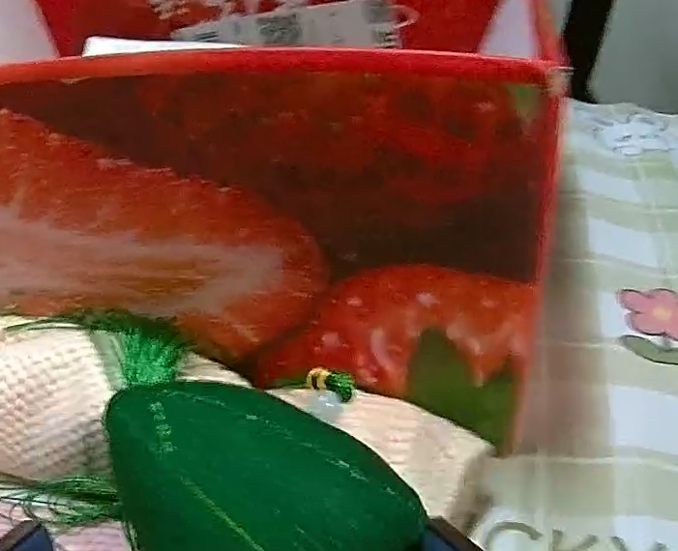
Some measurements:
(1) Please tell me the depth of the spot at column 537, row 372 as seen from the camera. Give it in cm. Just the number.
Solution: 26.3
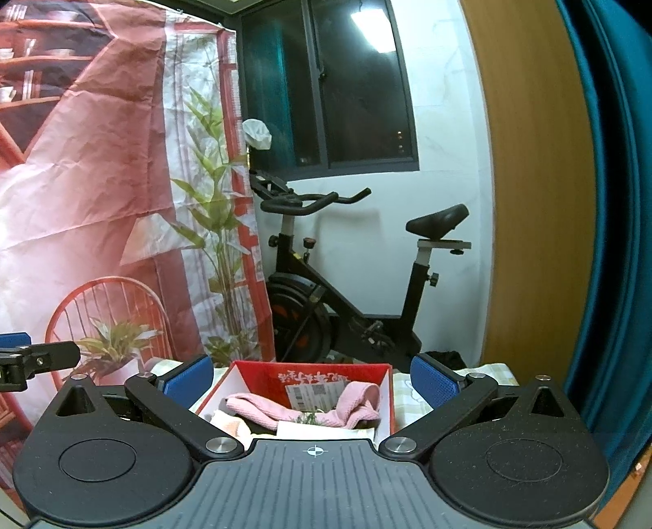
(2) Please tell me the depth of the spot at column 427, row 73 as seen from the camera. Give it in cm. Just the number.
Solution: 106.2
